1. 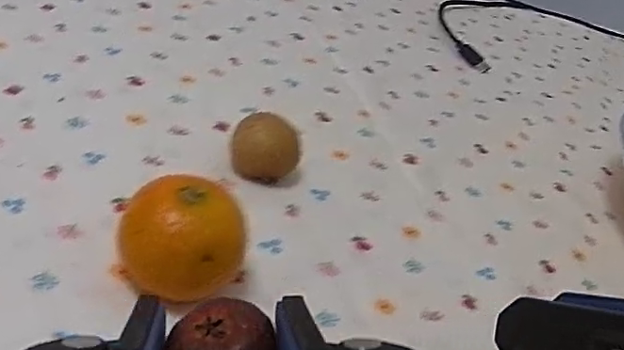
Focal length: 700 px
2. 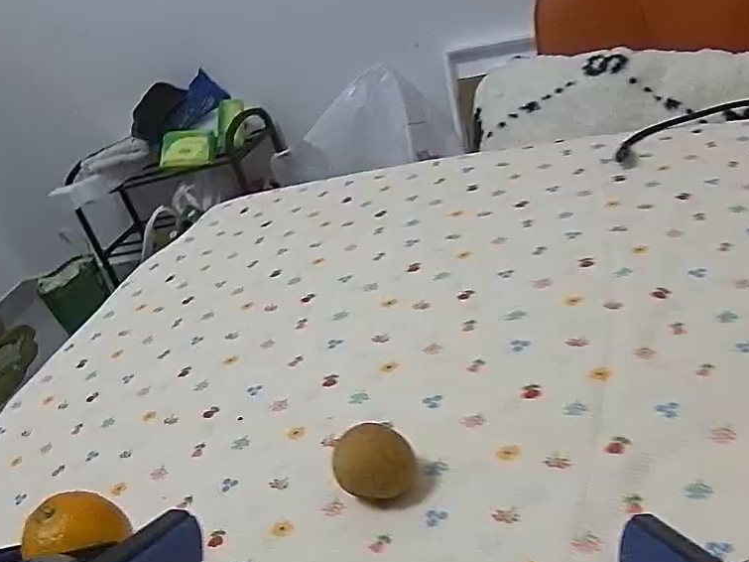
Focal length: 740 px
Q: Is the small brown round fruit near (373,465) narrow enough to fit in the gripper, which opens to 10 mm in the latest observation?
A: no
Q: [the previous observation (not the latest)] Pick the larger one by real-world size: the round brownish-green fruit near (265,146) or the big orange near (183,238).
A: the big orange
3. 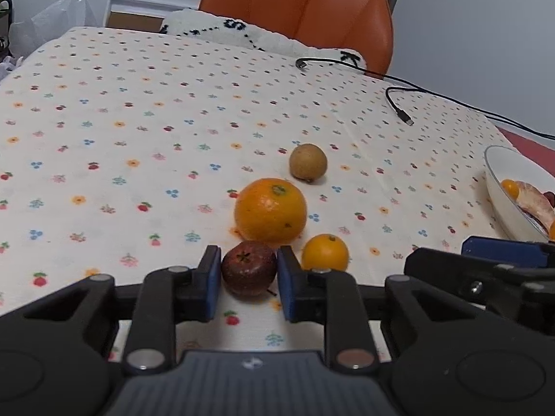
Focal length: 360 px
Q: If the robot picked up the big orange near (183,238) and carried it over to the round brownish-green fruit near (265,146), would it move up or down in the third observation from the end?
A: up
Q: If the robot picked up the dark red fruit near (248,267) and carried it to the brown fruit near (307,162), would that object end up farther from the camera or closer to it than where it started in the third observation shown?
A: farther
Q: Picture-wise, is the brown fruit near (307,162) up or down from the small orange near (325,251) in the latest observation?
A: up
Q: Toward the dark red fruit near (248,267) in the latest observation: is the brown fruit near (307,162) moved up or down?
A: down
